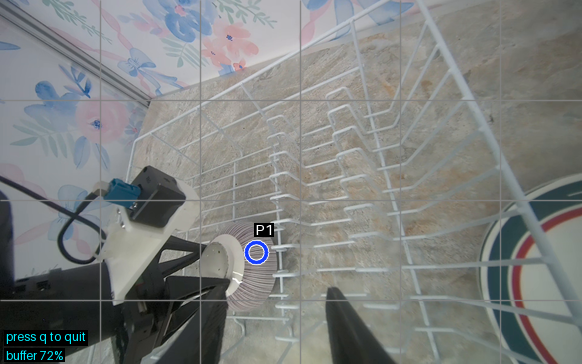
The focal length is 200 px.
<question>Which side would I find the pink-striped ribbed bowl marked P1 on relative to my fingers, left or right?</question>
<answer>left</answer>
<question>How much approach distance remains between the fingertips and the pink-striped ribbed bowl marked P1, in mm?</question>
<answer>126 millimetres</answer>
